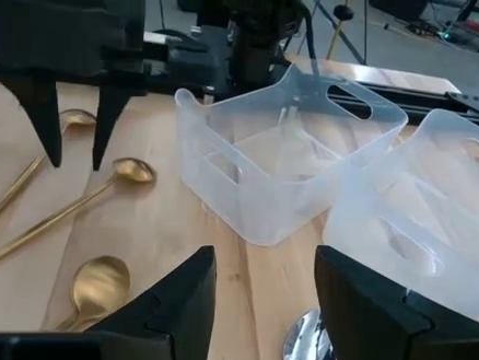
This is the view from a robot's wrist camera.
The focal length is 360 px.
Compared with the fingertips, the gold spoon near (133,170) sits off to the side by 0.10 m left.
Seen from the wrist camera, the silver spoon near (308,352) is offset from the fingertips by 0.04 m right.
Along where the gripper points, the separation between its tips and the gold spoon near (133,170) is 0.21 m.
